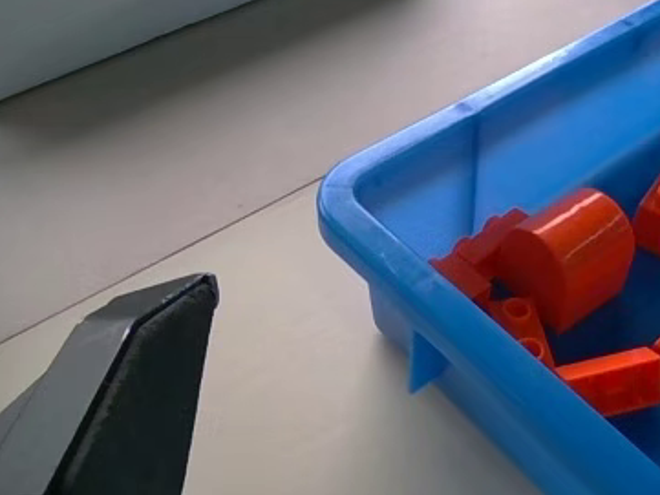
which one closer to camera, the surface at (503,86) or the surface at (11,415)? The surface at (11,415).
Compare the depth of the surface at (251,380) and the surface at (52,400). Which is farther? The surface at (251,380).
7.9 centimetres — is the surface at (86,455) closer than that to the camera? Yes.
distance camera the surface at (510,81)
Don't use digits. Twenty-one centimetres.
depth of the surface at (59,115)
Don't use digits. Thirty-one centimetres.
